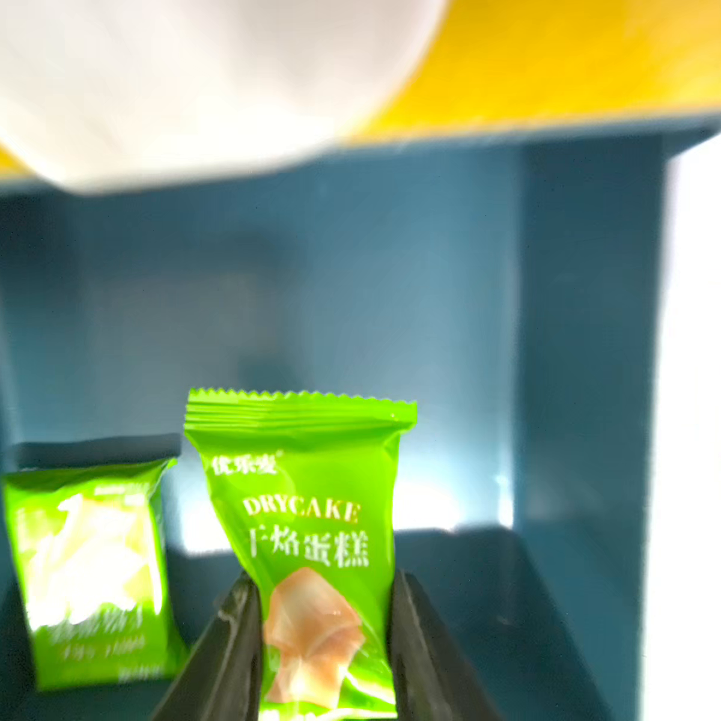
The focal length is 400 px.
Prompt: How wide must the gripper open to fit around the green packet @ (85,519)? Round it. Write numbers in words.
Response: Two inches

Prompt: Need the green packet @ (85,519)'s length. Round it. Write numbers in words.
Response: Three inches

